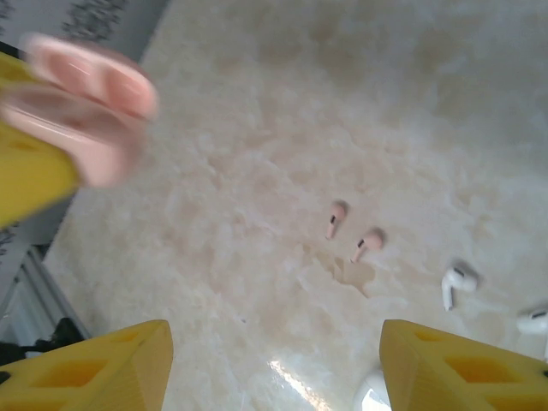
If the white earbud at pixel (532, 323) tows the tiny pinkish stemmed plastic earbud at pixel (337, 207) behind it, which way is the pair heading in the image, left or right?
right

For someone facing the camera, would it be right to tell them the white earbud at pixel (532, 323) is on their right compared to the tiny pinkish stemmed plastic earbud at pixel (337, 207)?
no

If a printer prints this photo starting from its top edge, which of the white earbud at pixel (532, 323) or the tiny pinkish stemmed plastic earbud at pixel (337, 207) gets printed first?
the tiny pinkish stemmed plastic earbud

